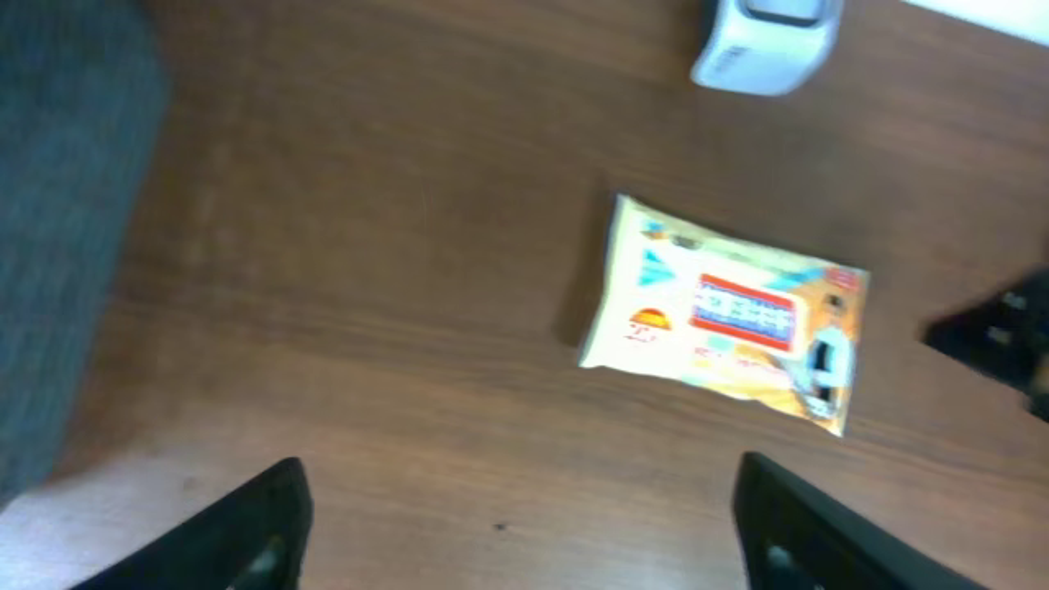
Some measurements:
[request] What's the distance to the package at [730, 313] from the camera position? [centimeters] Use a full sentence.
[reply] The package at [730, 313] sits 40 cm from the camera.
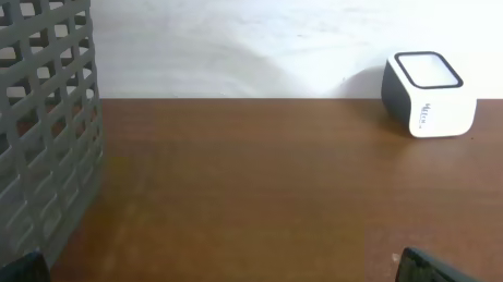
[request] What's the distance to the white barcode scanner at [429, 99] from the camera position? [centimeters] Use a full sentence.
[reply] The white barcode scanner at [429, 99] sits 47 cm from the camera.
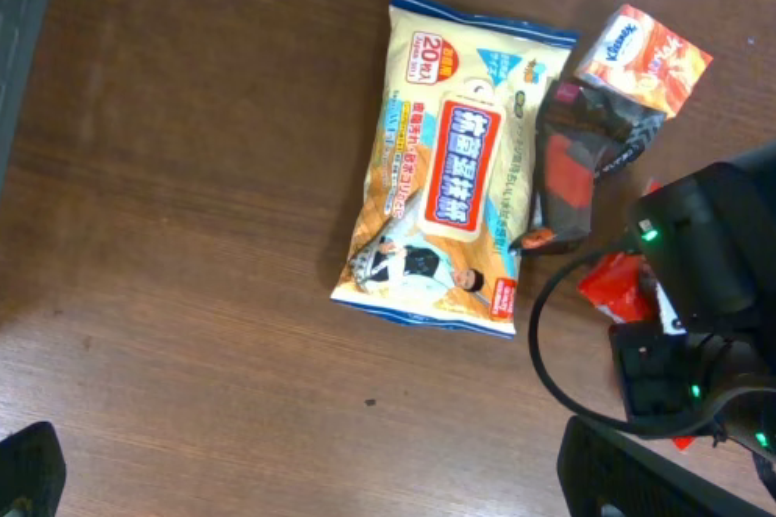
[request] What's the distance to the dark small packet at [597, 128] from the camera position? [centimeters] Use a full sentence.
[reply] The dark small packet at [597, 128] sits 36 cm from the camera.
